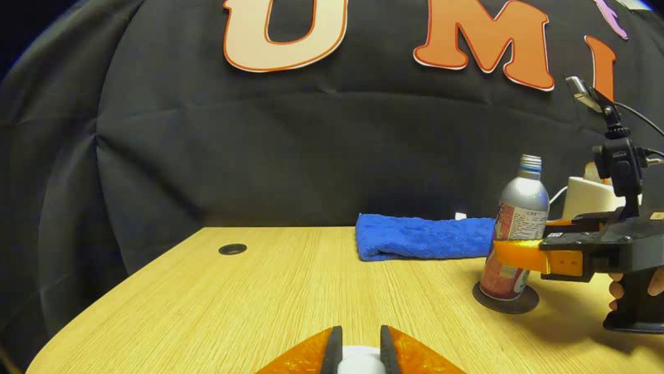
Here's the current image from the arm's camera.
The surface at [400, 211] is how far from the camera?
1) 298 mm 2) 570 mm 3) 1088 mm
2) 570 mm

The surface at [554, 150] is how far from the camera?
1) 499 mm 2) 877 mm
1) 499 mm

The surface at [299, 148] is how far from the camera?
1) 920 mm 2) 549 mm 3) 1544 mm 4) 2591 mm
2) 549 mm

